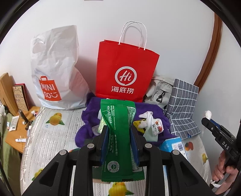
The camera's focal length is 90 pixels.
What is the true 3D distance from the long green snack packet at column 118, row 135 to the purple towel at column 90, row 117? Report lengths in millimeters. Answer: 236 mm.
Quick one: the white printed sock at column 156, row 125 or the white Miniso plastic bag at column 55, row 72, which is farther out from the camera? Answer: The white printed sock.
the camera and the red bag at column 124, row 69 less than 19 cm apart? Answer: No.
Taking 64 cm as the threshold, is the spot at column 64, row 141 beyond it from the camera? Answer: No.
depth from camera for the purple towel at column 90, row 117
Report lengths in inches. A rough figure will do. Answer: 13 in.
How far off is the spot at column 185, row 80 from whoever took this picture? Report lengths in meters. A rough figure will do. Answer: 0.53 m.
